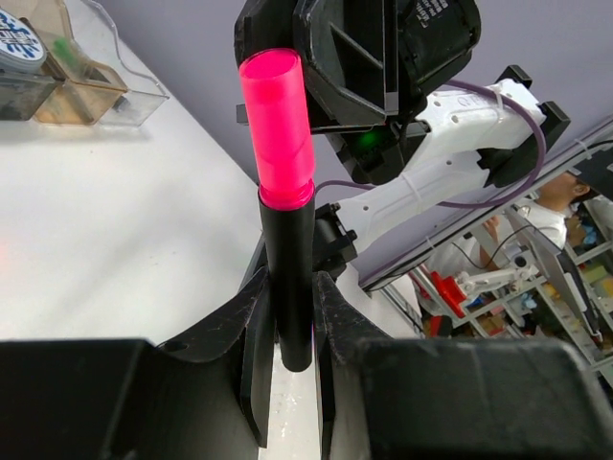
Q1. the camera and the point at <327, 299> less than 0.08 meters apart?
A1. No

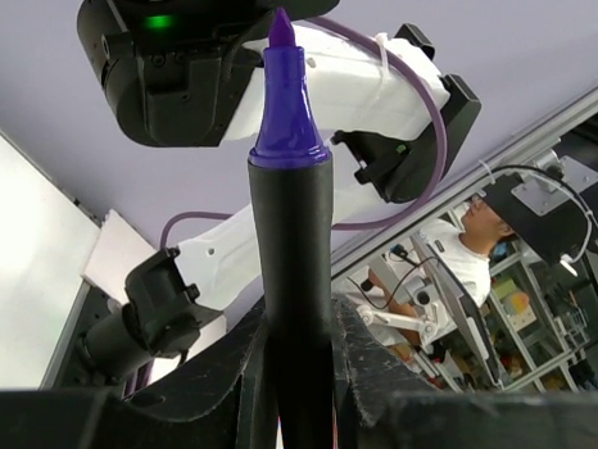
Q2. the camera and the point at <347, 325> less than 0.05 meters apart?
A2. No

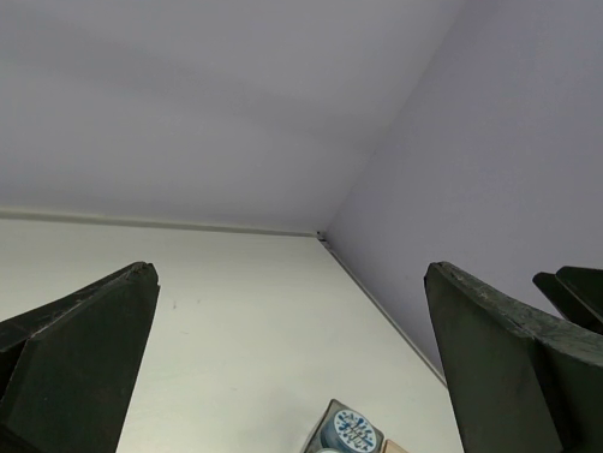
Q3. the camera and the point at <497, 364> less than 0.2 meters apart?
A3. Yes

